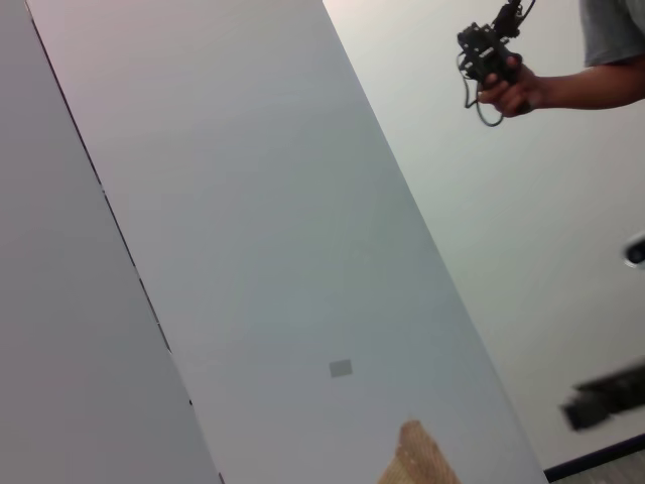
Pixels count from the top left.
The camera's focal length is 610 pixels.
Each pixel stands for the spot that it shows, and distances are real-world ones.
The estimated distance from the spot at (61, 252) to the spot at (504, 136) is 188 cm.
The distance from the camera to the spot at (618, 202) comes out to 213 cm.
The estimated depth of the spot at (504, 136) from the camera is 229 cm.
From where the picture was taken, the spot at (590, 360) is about 221 cm away.
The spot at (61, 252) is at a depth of 76 cm.
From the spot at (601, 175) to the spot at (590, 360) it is 65 cm.
